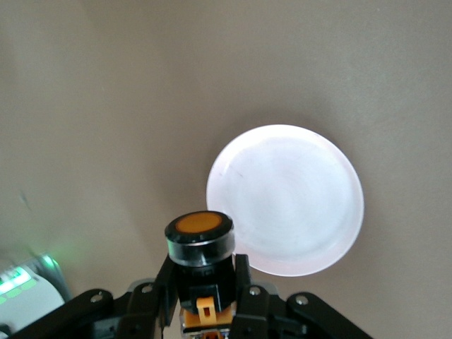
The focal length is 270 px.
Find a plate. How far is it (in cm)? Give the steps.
Position in the image: (287, 187)
Endpoints: (246, 132), (329, 266)
Size in pixels = √((329 − 246)² + (266 − 132)²) = 158 px
True size ≈ 18.3 cm
Depth = focal length × true size ÷ size in pixels = 270 × 18.3 ÷ 158 = 31.3 cm
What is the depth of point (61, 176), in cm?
47.8
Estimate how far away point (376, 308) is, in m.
0.32
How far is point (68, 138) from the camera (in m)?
0.46
